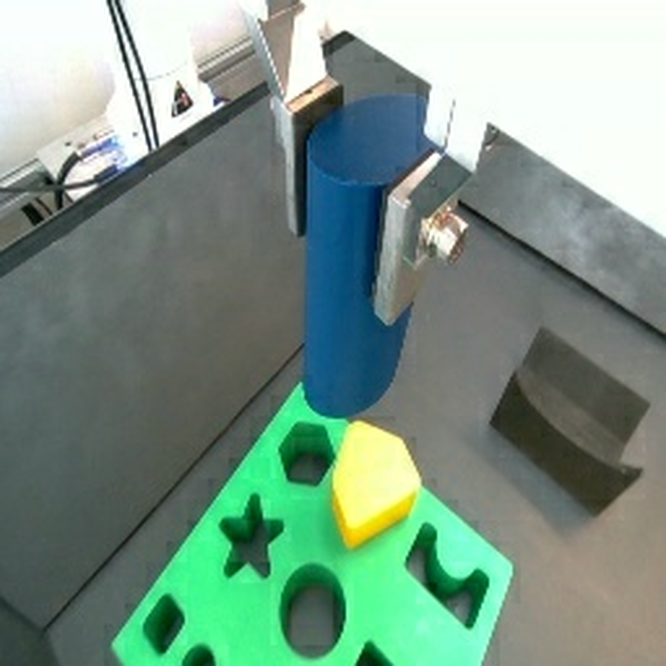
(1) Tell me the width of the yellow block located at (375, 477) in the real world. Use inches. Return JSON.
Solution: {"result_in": 2.6}
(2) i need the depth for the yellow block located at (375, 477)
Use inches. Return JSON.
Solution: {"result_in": 12.6}
